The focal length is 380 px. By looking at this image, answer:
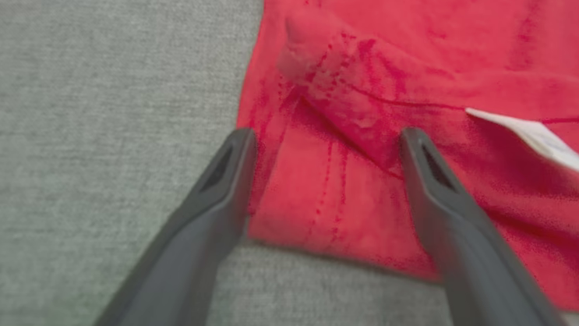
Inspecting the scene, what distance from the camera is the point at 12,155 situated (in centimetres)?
10.8

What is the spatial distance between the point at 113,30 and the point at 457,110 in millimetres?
116

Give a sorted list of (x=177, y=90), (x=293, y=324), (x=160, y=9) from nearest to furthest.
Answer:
(x=293, y=324) < (x=177, y=90) < (x=160, y=9)

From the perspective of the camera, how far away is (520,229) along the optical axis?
3.78 inches

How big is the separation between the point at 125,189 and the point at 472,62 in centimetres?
11.7

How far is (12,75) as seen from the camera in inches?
4.82

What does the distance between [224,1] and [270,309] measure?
110mm

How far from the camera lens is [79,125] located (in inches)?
4.45

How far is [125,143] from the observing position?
4.36 inches

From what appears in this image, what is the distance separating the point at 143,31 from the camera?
13.4cm

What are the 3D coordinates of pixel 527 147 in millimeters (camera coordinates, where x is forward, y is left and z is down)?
(95, -64, -4)

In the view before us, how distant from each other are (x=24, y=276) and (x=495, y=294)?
0.318 feet

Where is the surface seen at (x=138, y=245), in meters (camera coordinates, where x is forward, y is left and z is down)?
(0.097, 0.035, 0.019)

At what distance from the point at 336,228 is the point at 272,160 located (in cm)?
2.6

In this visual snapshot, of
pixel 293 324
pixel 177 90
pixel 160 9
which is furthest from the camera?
pixel 160 9

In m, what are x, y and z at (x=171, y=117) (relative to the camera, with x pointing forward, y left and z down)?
(0.115, 0.034, -0.013)

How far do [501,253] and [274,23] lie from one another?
0.330 ft

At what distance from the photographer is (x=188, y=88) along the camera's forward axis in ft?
0.397

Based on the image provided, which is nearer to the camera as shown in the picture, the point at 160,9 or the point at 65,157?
the point at 65,157

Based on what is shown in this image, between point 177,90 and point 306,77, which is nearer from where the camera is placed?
point 306,77

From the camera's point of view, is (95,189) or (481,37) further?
(481,37)

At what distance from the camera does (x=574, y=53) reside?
126 mm

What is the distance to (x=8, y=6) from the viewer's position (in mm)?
140
